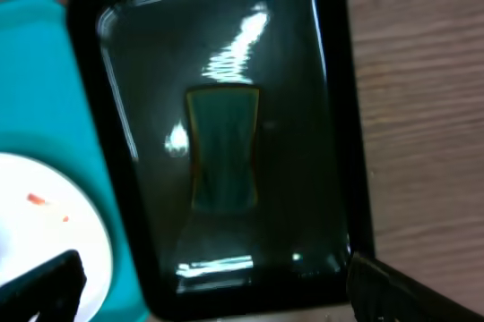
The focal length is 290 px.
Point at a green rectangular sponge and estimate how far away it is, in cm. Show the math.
Position in the image: (221, 148)
Endpoints: (222, 87), (222, 212)
Span in pixels = 212 - 87 = 125 px
True span: about 10.6 cm
Depth = focal length * true span / span in pixels = 290 * 10.6 / 125 = 24.6 cm
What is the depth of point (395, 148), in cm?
23.6
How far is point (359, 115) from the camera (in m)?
0.202
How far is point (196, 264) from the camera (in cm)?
26.6
